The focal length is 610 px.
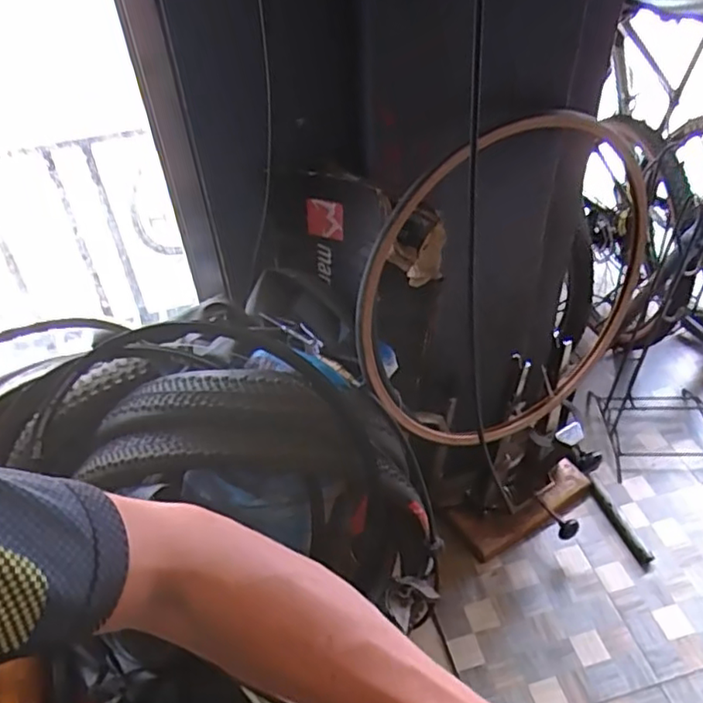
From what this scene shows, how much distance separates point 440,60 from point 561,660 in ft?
3.89

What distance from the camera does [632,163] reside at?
3.772 ft

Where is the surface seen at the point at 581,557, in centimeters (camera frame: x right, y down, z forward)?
(53.9, 48.1, 143.9)

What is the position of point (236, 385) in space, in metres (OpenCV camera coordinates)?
(-0.177, 0.052, 0.947)

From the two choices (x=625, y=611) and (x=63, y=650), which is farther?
(x=625, y=611)

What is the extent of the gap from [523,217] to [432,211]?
0.26 meters

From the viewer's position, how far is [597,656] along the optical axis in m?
1.30

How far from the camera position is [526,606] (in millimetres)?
1379

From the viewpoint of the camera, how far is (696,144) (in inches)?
73.48

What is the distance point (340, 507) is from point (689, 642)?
0.82 meters

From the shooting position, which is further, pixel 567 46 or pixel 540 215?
pixel 540 215

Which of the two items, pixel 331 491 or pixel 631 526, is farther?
pixel 631 526

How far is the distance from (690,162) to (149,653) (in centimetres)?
197.1

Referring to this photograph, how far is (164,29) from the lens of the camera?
90.2 cm

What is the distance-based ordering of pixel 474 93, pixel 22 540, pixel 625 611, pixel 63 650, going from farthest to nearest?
pixel 625 611 → pixel 63 650 → pixel 474 93 → pixel 22 540

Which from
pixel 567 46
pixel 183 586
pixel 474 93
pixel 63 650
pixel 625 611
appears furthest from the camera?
pixel 625 611

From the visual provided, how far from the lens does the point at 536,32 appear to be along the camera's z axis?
0.88 metres

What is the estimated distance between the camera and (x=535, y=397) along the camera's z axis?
1296mm

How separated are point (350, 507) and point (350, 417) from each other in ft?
0.69

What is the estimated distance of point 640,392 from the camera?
174.4 centimetres

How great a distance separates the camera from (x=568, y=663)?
4.191 ft

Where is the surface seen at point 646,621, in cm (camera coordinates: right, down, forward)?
(64.0, 58.4, 133.1)

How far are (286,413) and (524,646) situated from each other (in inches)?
31.40
